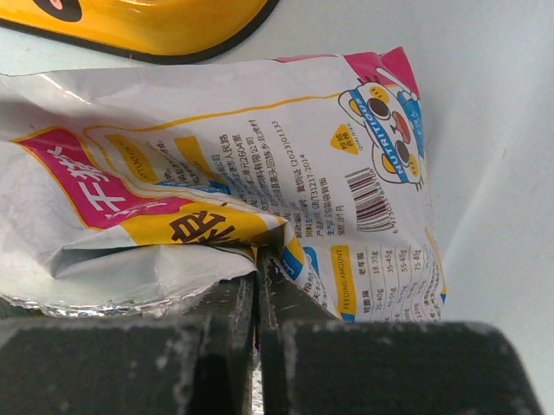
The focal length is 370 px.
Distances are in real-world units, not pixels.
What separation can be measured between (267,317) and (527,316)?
316mm

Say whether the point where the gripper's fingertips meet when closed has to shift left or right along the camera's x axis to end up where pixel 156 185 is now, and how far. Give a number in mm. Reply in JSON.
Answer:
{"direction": "left", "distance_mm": 37}

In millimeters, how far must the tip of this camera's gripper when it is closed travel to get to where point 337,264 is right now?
46

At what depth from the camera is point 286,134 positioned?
0.16 m

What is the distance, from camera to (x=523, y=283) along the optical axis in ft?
1.02

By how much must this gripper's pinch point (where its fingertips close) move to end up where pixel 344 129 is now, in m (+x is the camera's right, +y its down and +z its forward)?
(0.041, -0.056, 0.034)

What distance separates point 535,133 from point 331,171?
0.758ft

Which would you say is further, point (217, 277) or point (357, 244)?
point (357, 244)

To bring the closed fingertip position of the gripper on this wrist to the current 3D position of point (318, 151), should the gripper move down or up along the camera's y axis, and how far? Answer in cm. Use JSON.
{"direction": "up", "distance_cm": 4.3}

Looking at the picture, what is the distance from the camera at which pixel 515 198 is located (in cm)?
30.8

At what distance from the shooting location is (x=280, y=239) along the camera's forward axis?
13.2 centimetres

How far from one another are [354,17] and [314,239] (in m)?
0.23

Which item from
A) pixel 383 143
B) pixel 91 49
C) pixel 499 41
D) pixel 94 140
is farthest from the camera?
pixel 91 49

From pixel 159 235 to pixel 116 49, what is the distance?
0.983 feet

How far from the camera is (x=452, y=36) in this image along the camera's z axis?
12.22 inches

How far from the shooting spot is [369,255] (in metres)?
0.18

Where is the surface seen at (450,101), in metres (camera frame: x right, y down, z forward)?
(0.142, -0.087, 0.312)

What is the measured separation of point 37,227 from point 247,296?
2.68 inches

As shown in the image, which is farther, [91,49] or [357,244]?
[91,49]

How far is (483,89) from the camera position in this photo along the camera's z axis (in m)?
0.31

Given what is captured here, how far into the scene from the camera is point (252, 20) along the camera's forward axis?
32.5 cm

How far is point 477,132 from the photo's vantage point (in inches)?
12.22

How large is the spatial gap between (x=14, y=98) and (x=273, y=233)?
3.91 inches

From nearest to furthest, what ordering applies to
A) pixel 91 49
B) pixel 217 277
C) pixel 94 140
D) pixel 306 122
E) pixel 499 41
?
pixel 217 277 → pixel 94 140 → pixel 306 122 → pixel 499 41 → pixel 91 49

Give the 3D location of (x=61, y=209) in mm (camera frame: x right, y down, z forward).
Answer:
(-67, 1, 112)

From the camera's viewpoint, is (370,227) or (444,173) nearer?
(370,227)

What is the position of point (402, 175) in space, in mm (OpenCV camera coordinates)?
(65, -17, 198)
